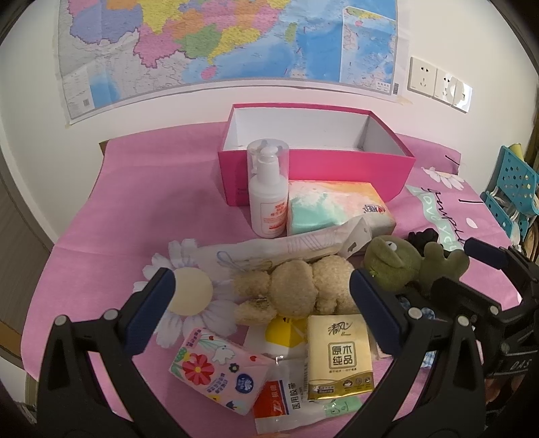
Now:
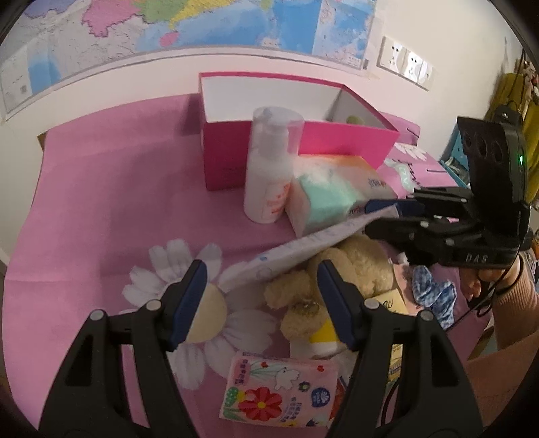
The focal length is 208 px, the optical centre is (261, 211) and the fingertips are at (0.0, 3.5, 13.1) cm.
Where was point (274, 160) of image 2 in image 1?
[265, 184]
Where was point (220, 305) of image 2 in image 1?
[208, 293]
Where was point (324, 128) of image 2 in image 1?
[329, 155]
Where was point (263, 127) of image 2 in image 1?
[256, 156]
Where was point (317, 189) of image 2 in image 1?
[304, 210]
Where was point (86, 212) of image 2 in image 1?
[132, 209]
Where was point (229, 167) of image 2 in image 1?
[243, 188]
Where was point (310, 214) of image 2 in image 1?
[291, 231]
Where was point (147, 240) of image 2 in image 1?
[171, 235]
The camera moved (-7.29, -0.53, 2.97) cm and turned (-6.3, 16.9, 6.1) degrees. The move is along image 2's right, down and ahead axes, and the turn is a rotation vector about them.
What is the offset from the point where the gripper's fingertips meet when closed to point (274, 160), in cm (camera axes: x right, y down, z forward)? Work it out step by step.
In image 1: (265, 184)
Lens distortion: small
With the camera's turn undone = (265, 184) rotated by (6.3, -16.9, -6.1) degrees = (197, 162)
Shift in x = 197 − 274 = -77 px
Pixels from centre = 197 − 261 = -64 px
Depth = (focal length × move right − pixels from centre × move ahead) ÷ shift = (208 × (-7.29) − (-64) × 2.97) ÷ (-77) = (-1516.32 − (-190.08)) ÷ (-77) = -1326.24 ÷ (-77) = 17.2 cm
Right of the camera ≈ 1.1 cm
Down from the camera ≈ -4.4 cm
Offset = (right, down, depth) − fingertips = (1.1, -4.4, 17.2) − (0.0, 3.5, 13.1) = (1.1, -7.9, 4.1) cm
Between the fingers? no
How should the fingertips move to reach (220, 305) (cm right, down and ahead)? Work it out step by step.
In image 1: (208, 293)
Lens distortion: small
With the camera's turn undone = (208, 293) rotated by (6.3, -16.9, -6.1) degrees = (148, 285)
Shift in x = 148 − 220 = -72 px
Pixels from centre = 148 − 261 = -113 px
Depth = (focal length × move right − pixels from centre × move ahead) ÷ shift = (208 × (-7.29) − (-113) × 2.97) ÷ (-72) = (-1516.32 − (-335.61)) ÷ (-72) = -1180.71 ÷ (-72) = 16.4 cm
Right of the camera ≈ -3.5 cm
Down from the camera ≈ 8.1 cm
Offset = (right, down, depth) − fingertips = (-3.5, 8.1, 16.4) − (0.0, 3.5, 13.1) = (-3.5, 4.6, 3.3) cm
Between the fingers? no
